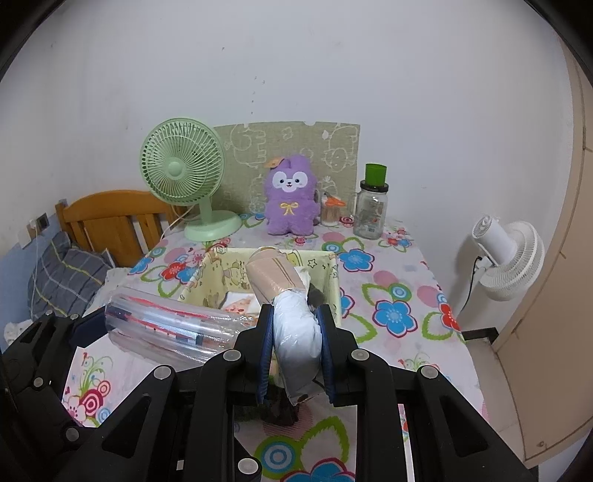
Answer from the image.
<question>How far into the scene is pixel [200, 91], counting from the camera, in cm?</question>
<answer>51.1 centimeters</answer>
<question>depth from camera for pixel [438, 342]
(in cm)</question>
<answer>29.2 centimeters</answer>
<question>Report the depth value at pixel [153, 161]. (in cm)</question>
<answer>41.8 centimeters</answer>
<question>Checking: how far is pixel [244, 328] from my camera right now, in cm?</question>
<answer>11.7 centimeters</answer>
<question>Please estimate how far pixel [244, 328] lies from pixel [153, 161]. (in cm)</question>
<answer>49.2 centimeters</answer>
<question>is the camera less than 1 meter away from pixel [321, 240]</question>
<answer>yep</answer>
